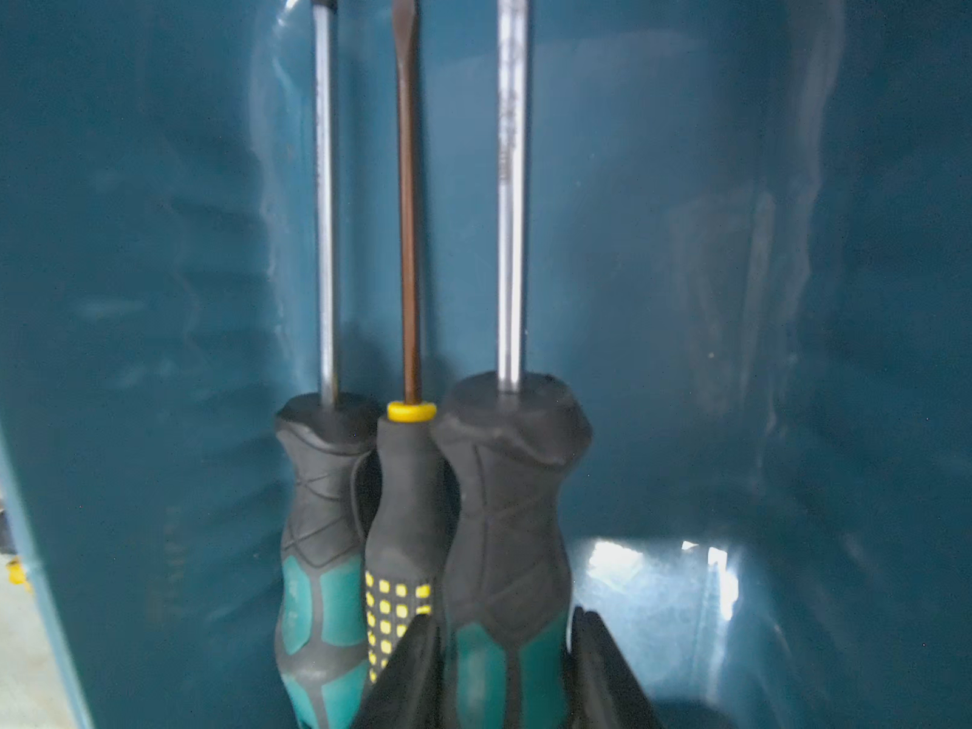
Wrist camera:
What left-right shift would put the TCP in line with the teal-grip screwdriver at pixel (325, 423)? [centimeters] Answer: left by 4.9 cm
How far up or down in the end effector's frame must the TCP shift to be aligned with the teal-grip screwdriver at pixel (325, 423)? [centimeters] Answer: up by 3.1 cm
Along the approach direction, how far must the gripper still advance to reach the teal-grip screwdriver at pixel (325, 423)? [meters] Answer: ~0.030 m
